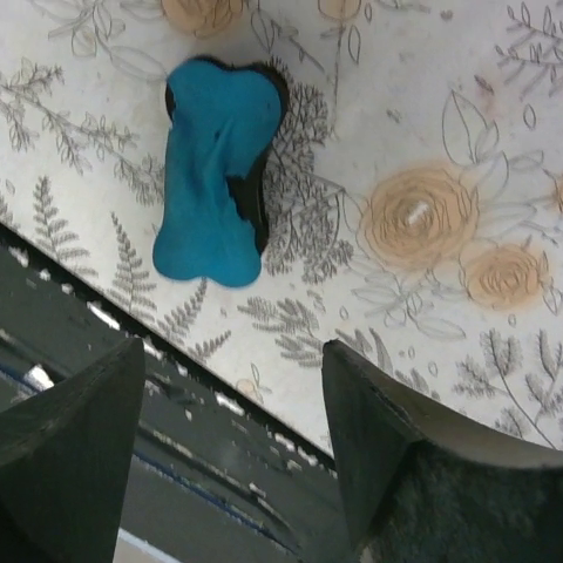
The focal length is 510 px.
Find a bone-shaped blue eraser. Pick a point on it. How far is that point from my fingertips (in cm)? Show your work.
Where the fingertips would meet: at (231, 347), depth ≈ 14.9 cm
Bone-shaped blue eraser: at (215, 176), depth ≈ 16.1 cm
Forward = object depth - fingertip depth = 16.1 - 14.9 = 1.2 cm
Right of the fingertips ≈ -0.5 cm
Down from the fingertips ≈ -5.2 cm
Distance = √(forward² + right² + down²) = √(1.2² + (-0.5)² + (-5.2)²) = 5.4 cm
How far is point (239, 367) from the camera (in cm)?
22.7
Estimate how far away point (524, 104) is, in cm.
16.0
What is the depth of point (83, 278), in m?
0.21
